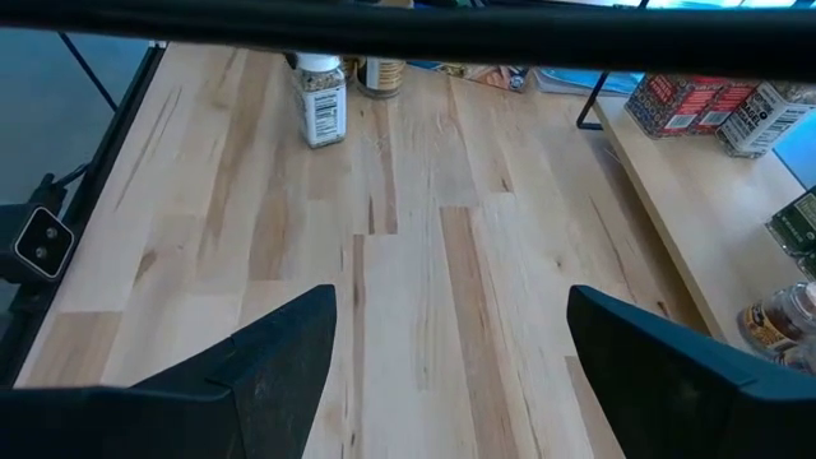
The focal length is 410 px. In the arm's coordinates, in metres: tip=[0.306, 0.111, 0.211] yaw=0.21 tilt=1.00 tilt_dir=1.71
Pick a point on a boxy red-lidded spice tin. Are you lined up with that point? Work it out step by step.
Boxy red-lidded spice tin: at (667, 102)
Going straight down, the gripper lands at: (393, 446)
Gap right in the picture ≈ 0.275 m
Gap up in the picture ≈ 0.324 m
Picture right, in the arm's axes = (cos(yaw), sin(yaw)) = (cos(0.21), sin(0.21)) = (0.978, 0.208)
Picture up, in the arm's axes = (-sin(yaw), cos(yaw)) = (-0.208, 0.978)
Move = gap right × picture right + gap up × picture up = 0.275 × (0.978, 0.208) + 0.324 × (-0.208, 0.978) = (0.202, 0.374) m
Target = tip + move = (0.306, 0.111) + (0.202, 0.374) = (0.508, 0.485) m
Length of the move = √(0.202² + 0.374²) = 0.425 m
Lined up (within 0.02 m)? 0.425 ≥ 0.02, so no
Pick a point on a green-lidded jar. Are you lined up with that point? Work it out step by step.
Green-lidded jar: at (792, 225)
Going straight down, the gripper lands at: (393, 446)
Gap right in the picture ≈ 0.361 m
Gap up in the picture ≈ 0.185 m
Picture right, in the arm's axes = (cos(yaw), sin(yaw)) = (cos(0.21), sin(0.21)) = (0.978, 0.208)
Picture up, in the arm's axes = (-sin(yaw), cos(yaw)) = (-0.208, 0.978)
Move = gap right × picture right + gap up × picture up = 0.361 × (0.978, 0.208) + 0.185 × (-0.208, 0.978) = (0.315, 0.256) m
Target = tip + move = (0.306, 0.111) + (0.315, 0.256) = (0.621, 0.367) m
Length of the move = √(0.315² + 0.256²) = 0.406 m
Lined up (within 0.02 m)? 0.406 ≥ 0.02, so no
